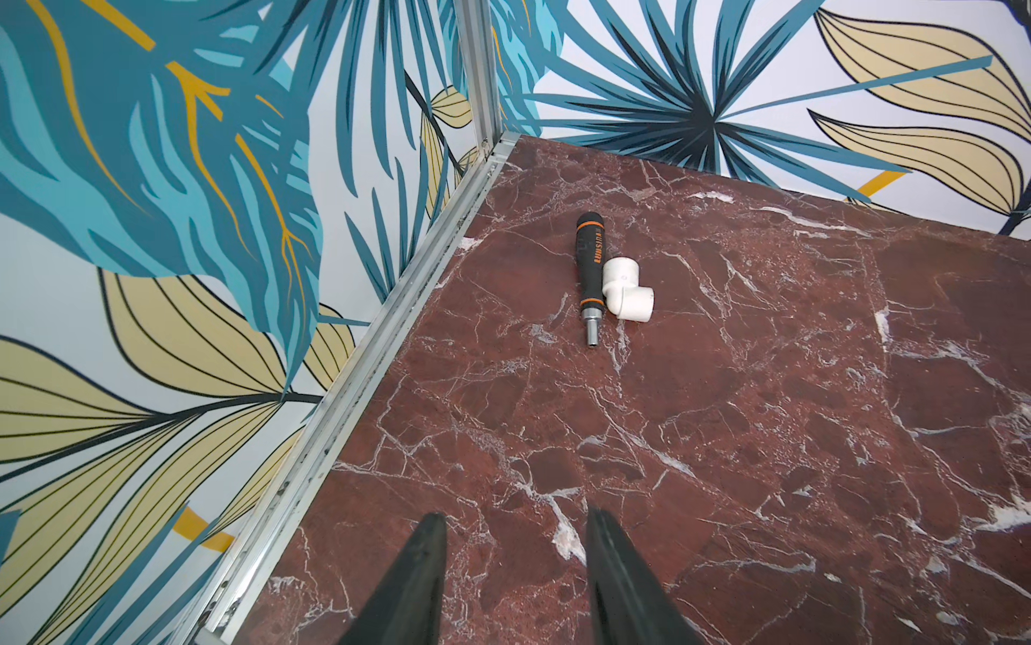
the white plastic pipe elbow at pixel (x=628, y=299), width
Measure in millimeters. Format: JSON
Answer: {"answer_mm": 50}
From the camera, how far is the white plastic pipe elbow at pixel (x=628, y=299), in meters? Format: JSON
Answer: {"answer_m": 0.367}
